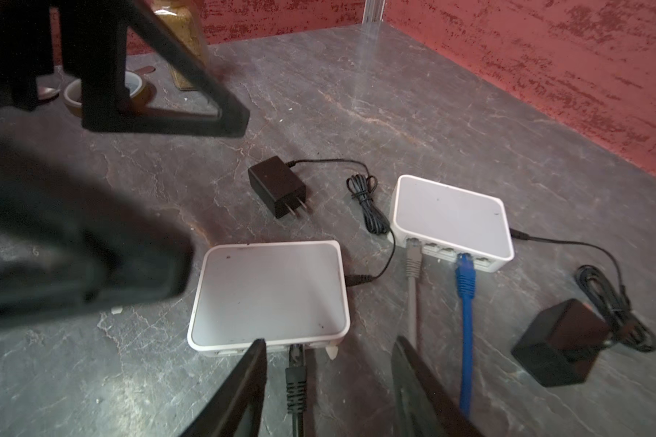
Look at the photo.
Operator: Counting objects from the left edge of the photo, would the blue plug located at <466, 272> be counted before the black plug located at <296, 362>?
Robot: no
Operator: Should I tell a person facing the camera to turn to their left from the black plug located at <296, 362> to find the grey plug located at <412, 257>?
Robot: yes
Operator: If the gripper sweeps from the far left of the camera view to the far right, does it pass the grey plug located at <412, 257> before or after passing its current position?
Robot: after
